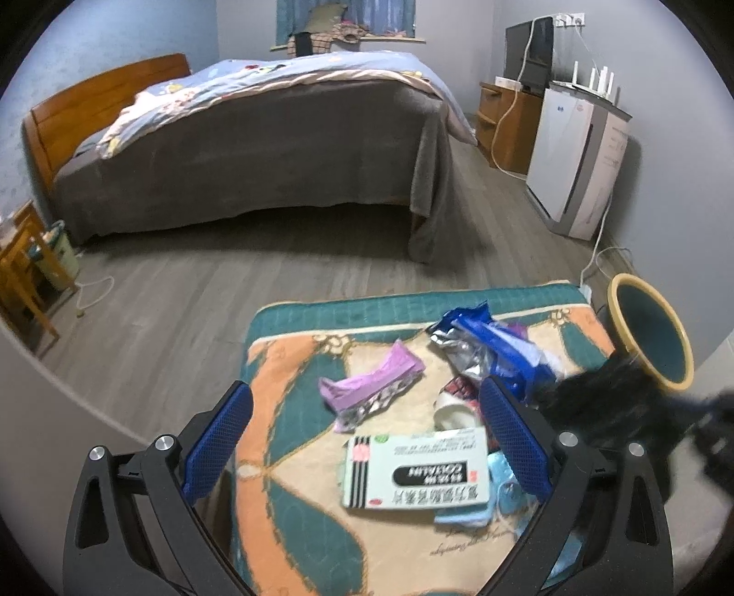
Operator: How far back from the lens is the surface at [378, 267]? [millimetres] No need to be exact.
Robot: 783 millimetres
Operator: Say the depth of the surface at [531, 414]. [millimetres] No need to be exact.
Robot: 78 millimetres
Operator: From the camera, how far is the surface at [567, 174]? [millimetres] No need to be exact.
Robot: 783 millimetres
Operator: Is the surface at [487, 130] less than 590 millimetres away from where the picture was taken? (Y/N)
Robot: N
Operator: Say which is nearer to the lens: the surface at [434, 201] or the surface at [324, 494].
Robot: The surface at [324, 494]
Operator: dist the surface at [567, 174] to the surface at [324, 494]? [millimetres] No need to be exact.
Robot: 1174 millimetres
